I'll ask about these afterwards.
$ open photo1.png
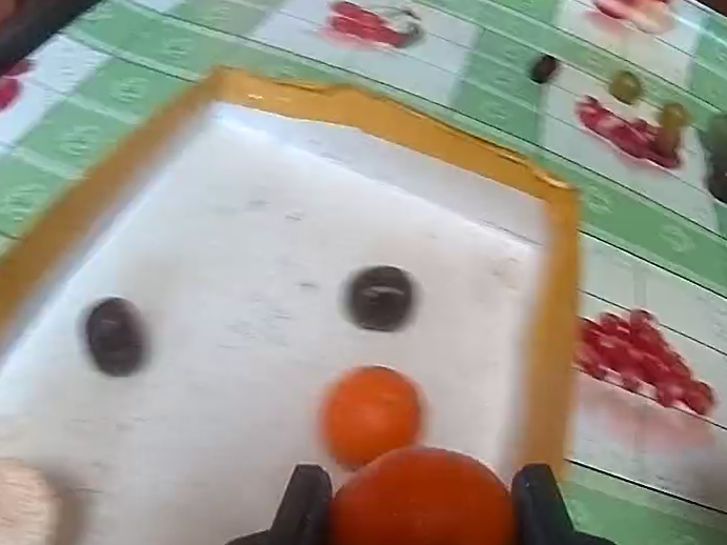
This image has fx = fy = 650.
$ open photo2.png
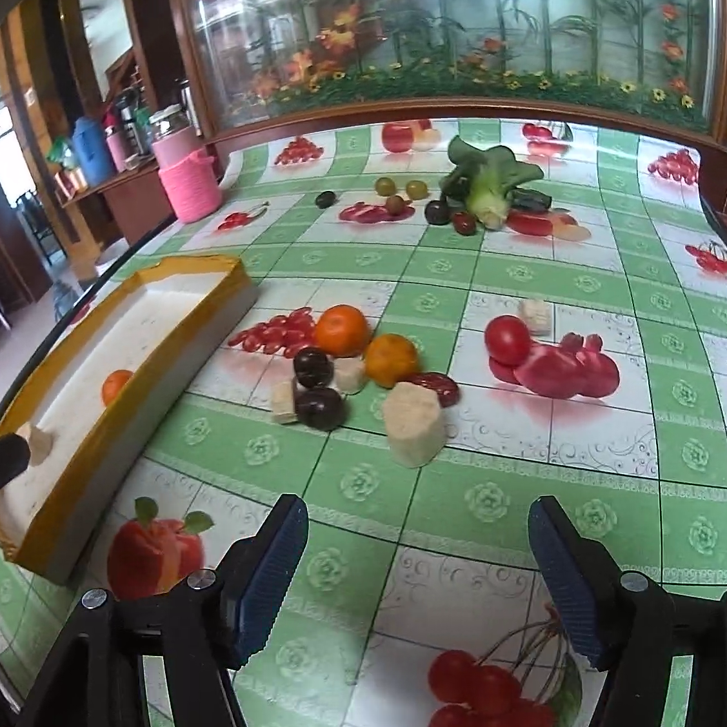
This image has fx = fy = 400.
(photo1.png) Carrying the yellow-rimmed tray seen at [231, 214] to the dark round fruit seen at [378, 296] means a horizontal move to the right in the frame.
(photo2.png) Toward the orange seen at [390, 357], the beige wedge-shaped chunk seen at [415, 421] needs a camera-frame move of 14 mm to the left, 34 mm up and 34 mm forward.
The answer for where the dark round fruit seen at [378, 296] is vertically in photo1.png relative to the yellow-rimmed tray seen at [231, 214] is down.
